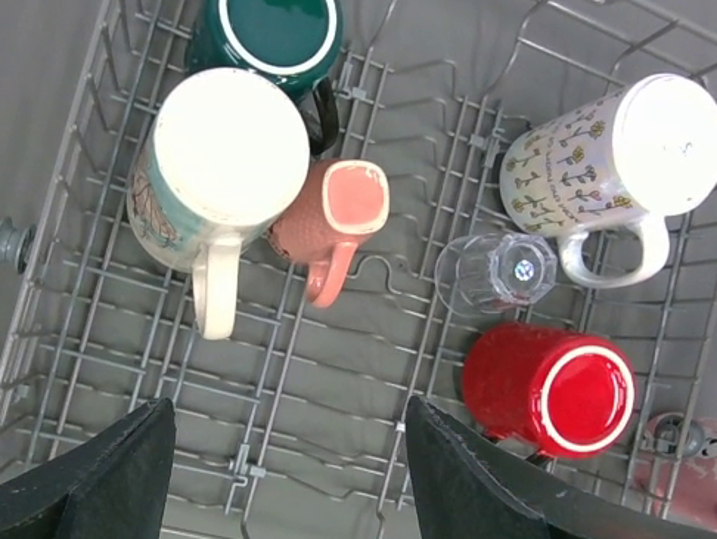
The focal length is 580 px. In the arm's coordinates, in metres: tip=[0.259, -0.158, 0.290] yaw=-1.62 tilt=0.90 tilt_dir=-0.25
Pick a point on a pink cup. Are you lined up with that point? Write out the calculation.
Pink cup: pixel (341, 204)
Going straight down, the gripper lands at: (200, 367)
Gap right in the image ≈ 0.073 m
Gap up in the image ≈ 0.098 m
Image right, in the arm's axes = (cos(yaw), sin(yaw)) = (cos(-1.62), sin(-1.62)) = (-0.049, -0.999)
Image up, in the arm's axes = (-sin(yaw), cos(yaw)) = (0.999, -0.049)
Move = gap right · image right + gap up · image up = 0.073 · (-0.049, -0.999) + 0.098 · (0.999, -0.049) = (0.094, -0.078) m
Target = tip + move = (0.259, -0.158) + (0.094, -0.078) = (0.353, -0.236) m
Distance to move = √(0.094² + (-0.078)²) = 0.122 m
Lined up (within 0.02 m)? 0.122 ≥ 0.02, so no
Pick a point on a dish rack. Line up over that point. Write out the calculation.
Dish rack: pixel (292, 485)
Going straight down, the gripper lands at: (200, 367)
Gap right in the image ≈ 0.068 m
Gap up in the image ≈ -0.090 m
Image right, in the arm's axes = (cos(yaw), sin(yaw)) = (cos(-1.62), sin(-1.62)) = (-0.049, -0.999)
Image up, in the arm's axes = (-sin(yaw), cos(yaw)) = (0.999, -0.049)
Move = gap right · image right + gap up · image up = 0.068 · (-0.049, -0.999) + (-0.090) · (0.999, -0.049) = (-0.093, -0.064) m
Target = tip + move = (0.259, -0.158) + (-0.093, -0.064) = (0.166, -0.222) m
Distance to move = √((-0.093)² + (-0.064)²) = 0.113 m
Lined up already (within 0.02 m)? 0.113 ≥ 0.02, so no
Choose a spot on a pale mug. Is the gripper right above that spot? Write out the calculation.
Pale mug: pixel (636, 158)
Going straight down, the gripper lands at: (200, 367)
Gap right in the image ≈ 0.251 m
Gap up in the image ≈ 0.128 m
Image right, in the arm's axes = (cos(yaw), sin(yaw)) = (cos(-1.62), sin(-1.62)) = (-0.049, -0.999)
Image up, in the arm's axes = (-sin(yaw), cos(yaw)) = (0.999, -0.049)
Move = gap right · image right + gap up · image up = 0.251 · (-0.049, -0.999) + 0.128 · (0.999, -0.049) = (0.116, -0.257) m
Target = tip + move = (0.259, -0.158) + (0.116, -0.257) = (0.375, -0.415) m
Distance to move = √(0.116² + (-0.257)²) = 0.282 m
Lined up (within 0.02 m)? 0.282 ≥ 0.02, so no
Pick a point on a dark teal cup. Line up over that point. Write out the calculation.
Dark teal cup: pixel (279, 30)
Going straight down, the gripper lands at: (200, 367)
Gap right in the image ≈ 0.037 m
Gap up in the image ≈ 0.196 m
Image right, in the arm's axes = (cos(yaw), sin(yaw)) = (cos(-1.62), sin(-1.62)) = (-0.049, -0.999)
Image up, in the arm's axes = (-sin(yaw), cos(yaw)) = (0.999, -0.049)
Move = gap right · image right + gap up · image up = 0.037 · (-0.049, -0.999) + 0.196 · (0.999, -0.049) = (0.194, -0.047) m
Target = tip + move = (0.259, -0.158) + (0.194, -0.047) = (0.453, -0.205) m
Distance to move = √(0.194² + (-0.047)²) = 0.200 m
Lined up already (within 0.02 m)? 0.200 ≥ 0.02, so no
